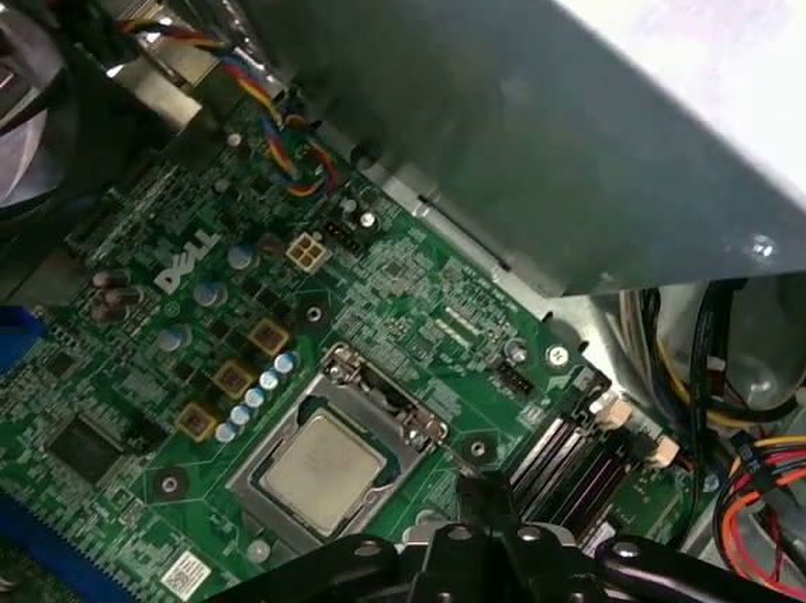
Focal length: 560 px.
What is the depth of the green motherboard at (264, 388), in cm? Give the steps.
True size ≈ 16.2 cm
Opposite edges: (109, 577), (410, 213)
Size in the image = sqrt((410 - 109)^2 + (577 - 213)^2) = 472 px
Depth = focal length * true size / size in the image = 560 * 16.2 / 472 = 19.2 cm
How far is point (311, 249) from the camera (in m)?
0.191
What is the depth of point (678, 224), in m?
0.089
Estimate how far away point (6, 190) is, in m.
0.135
